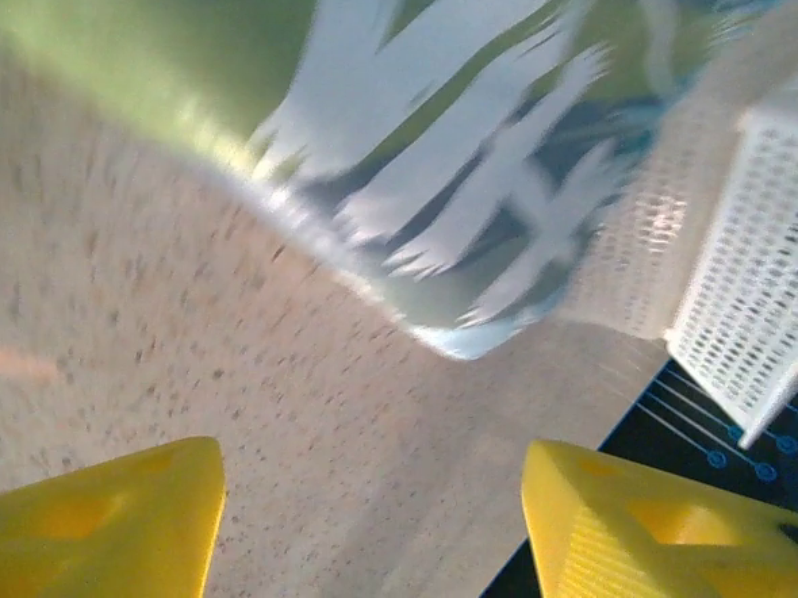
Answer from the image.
From which side should air be blown at the white basket located at (x=744, y=301) to move it toward the photo's middle, right or left?
[a] left [b] right
[b] right
If a printed copy of the photo were rotated by 180 degrees once, where would the white basket located at (x=744, y=301) be, right or left?
[a] left [b] right
[a] left
